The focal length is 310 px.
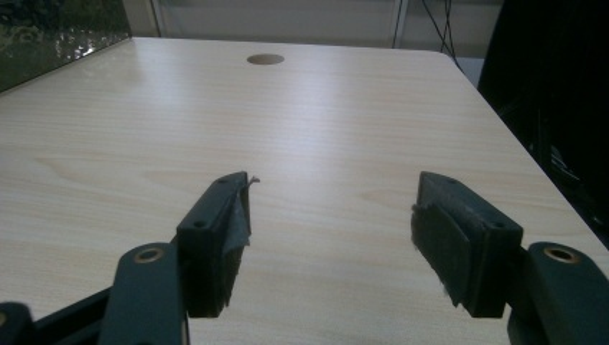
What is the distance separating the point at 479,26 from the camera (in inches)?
54.35

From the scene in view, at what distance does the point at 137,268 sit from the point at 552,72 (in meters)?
1.288

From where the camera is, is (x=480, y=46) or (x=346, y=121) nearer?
(x=346, y=121)

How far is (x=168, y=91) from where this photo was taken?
13.83 inches

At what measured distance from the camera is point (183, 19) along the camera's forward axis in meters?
1.502

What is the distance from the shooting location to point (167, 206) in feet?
0.650

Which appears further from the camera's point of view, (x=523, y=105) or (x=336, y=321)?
(x=523, y=105)

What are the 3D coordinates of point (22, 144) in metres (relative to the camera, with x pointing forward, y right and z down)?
(0.252, -0.229, -0.023)

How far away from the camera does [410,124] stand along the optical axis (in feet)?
0.983

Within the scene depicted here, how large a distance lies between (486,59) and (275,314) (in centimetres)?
133.4

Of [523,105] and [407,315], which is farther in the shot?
[523,105]

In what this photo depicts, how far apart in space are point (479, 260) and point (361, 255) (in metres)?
0.104

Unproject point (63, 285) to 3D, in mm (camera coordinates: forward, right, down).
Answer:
(150, -117, 55)

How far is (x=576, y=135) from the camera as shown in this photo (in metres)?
0.994

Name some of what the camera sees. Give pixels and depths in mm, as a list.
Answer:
- dark glinting container (58, 28): 388 mm

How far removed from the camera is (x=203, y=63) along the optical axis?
434 mm

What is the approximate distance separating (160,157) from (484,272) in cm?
23.3

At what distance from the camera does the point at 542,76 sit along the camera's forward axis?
1.009 metres
